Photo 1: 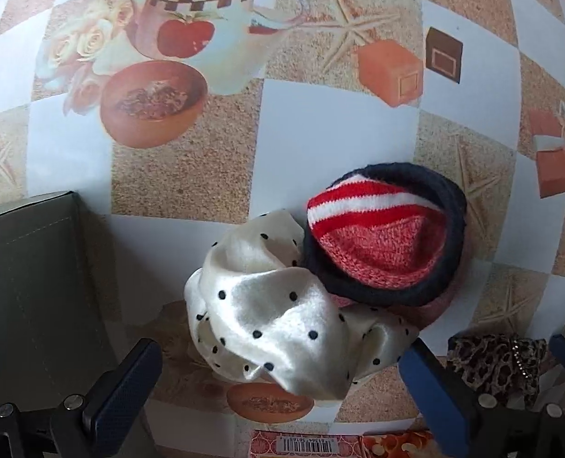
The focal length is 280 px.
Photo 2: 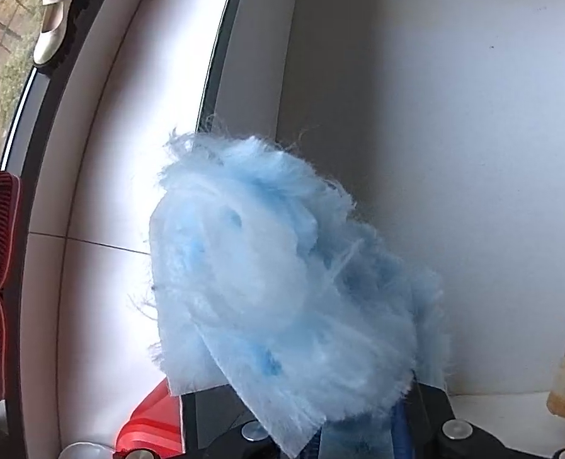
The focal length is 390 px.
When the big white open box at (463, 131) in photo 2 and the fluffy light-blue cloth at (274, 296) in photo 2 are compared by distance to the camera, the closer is the fluffy light-blue cloth.
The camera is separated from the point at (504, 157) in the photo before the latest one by 10cm.
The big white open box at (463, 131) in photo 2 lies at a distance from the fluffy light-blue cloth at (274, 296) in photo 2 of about 16cm.
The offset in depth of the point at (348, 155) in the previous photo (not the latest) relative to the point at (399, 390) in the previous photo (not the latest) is -4cm.
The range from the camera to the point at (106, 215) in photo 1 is 11cm.
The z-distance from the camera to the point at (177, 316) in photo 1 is 13cm.
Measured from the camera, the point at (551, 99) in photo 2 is 18cm away.
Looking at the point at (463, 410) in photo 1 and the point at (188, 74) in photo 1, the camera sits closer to the point at (463, 410) in photo 1.
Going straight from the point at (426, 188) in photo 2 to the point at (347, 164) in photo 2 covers 4cm.
